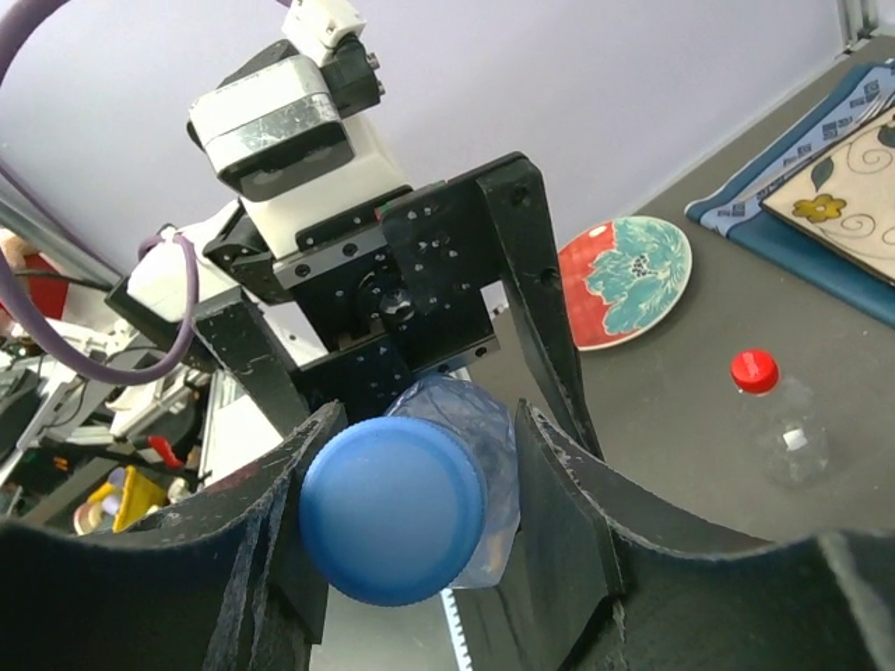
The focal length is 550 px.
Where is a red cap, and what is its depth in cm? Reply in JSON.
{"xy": [753, 366], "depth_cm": 38.8}
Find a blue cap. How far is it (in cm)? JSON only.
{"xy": [393, 496], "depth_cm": 9.1}
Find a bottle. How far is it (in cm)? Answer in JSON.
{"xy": [778, 418], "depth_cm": 41.1}
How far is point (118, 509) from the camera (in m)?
2.487
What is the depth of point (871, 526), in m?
0.426
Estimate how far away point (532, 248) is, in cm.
20.3
